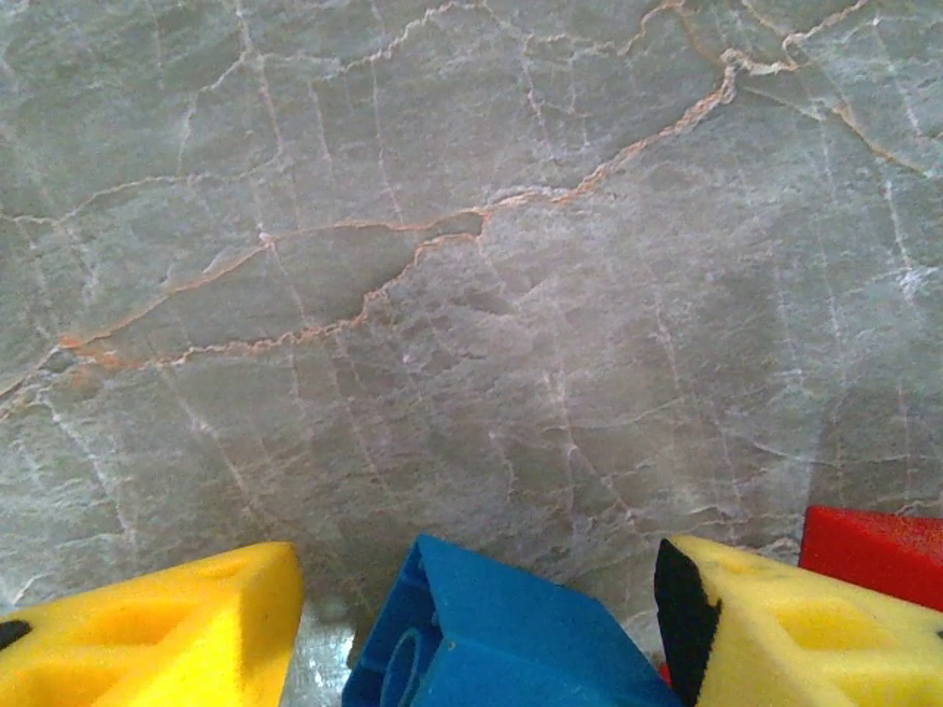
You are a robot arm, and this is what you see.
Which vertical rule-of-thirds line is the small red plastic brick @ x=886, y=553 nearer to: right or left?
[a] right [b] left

[a] right

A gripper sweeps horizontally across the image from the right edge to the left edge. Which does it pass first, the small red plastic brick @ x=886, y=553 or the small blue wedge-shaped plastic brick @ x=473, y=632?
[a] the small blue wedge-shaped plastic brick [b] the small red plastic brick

[b] the small red plastic brick

